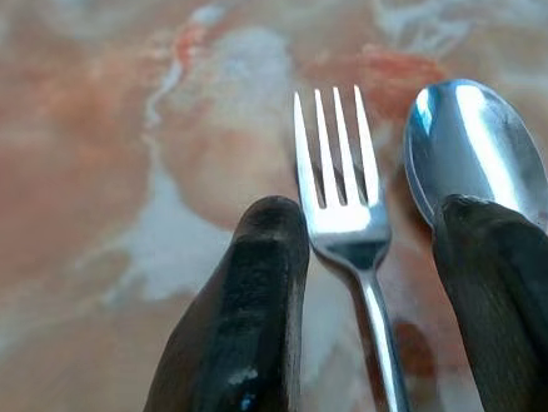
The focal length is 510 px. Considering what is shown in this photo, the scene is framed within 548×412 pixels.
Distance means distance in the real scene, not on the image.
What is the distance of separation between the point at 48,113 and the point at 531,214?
15.4cm

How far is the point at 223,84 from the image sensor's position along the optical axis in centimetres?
17.9

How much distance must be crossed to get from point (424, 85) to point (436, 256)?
8.3cm

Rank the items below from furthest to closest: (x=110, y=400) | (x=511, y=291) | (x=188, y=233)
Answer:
(x=188, y=233) > (x=110, y=400) > (x=511, y=291)

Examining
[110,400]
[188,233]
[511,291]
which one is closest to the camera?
[511,291]

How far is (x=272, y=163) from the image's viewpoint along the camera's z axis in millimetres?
156

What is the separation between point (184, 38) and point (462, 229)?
0.145 m

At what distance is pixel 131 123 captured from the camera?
16.9 cm

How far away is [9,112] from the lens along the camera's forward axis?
17.5cm

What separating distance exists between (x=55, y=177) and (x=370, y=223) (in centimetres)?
9.4

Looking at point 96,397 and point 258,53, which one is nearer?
point 96,397

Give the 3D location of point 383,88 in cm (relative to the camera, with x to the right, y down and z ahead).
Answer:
(3.9, -4.2, 17.5)

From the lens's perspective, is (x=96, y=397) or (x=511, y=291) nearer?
(x=511, y=291)

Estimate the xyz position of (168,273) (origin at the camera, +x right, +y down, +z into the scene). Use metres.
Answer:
(-0.027, 0.017, 0.135)

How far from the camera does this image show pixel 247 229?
0.091 metres

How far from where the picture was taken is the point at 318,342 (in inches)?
4.75

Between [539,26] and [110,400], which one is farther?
[539,26]

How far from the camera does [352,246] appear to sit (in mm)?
133

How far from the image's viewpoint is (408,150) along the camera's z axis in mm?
143

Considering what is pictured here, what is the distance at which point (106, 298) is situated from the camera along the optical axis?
131mm

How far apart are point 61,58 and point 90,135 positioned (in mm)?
46

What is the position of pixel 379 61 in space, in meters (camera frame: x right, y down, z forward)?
(0.040, -0.054, 0.185)

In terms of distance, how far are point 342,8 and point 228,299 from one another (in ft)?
0.571
